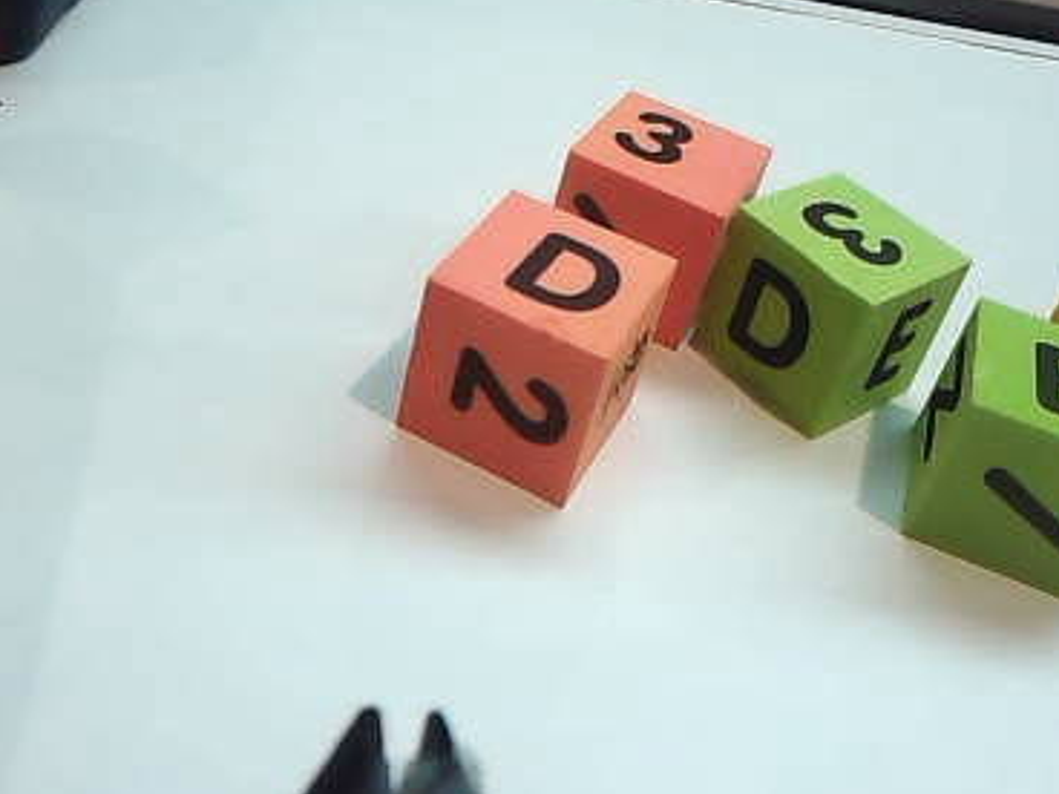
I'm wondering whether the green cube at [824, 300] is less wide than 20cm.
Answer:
yes
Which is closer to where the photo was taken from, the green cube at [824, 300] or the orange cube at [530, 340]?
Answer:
Looking at the green cube at [824, 300] and the orange cube at [530, 340], the camera sits closer to the orange cube.
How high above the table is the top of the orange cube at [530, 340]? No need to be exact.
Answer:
The top of the orange cube at [530, 340] is 5cm above the table.
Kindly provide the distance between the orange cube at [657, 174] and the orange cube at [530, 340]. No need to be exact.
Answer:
Between the orange cube at [657, 174] and the orange cube at [530, 340], the distance is 9cm.
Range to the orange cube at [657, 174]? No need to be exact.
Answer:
Looking through the camera, the orange cube at [657, 174] is about 38cm away.
